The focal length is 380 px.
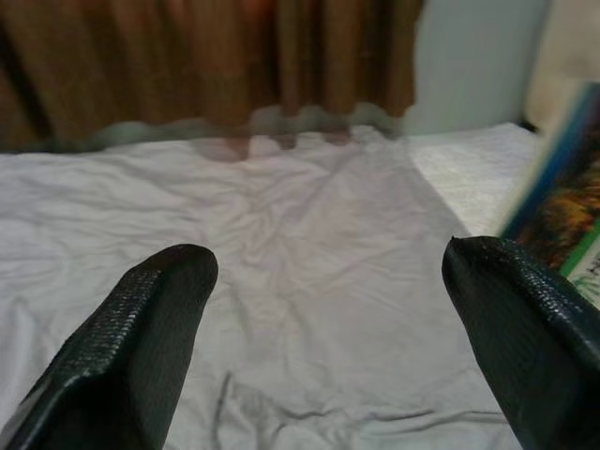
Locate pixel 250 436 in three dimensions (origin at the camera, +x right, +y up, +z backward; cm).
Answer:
(-4.4, -17.5, -31.2)

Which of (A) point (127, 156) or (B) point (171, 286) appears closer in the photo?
(B) point (171, 286)

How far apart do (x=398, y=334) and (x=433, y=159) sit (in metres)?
0.590

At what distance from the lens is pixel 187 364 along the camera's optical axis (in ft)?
0.289

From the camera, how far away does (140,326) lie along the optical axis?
0.064 meters

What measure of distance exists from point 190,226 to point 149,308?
0.664m

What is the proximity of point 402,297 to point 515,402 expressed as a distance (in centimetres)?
46.5

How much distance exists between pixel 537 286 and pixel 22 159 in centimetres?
110.9

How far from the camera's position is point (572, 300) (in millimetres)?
65

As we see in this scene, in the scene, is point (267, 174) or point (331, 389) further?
point (267, 174)

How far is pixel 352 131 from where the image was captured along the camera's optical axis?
3.391 feet

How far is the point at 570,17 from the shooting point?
2.844ft

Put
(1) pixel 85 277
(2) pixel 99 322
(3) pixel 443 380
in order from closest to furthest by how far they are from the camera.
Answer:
1. (2) pixel 99 322
2. (3) pixel 443 380
3. (1) pixel 85 277

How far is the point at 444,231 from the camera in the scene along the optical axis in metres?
0.651

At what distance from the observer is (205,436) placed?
374mm

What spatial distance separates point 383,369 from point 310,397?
8.8 cm

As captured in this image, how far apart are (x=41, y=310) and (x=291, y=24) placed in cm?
71.6

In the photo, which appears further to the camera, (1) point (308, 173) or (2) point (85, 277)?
(1) point (308, 173)

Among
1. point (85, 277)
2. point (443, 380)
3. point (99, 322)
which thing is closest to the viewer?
point (99, 322)

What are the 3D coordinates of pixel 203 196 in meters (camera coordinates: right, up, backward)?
(-0.209, 0.060, -0.791)

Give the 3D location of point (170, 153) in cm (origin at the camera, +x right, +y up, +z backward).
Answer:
(-33.6, 18.1, -94.8)

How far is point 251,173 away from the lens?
0.868 metres

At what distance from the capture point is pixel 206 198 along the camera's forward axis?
787mm
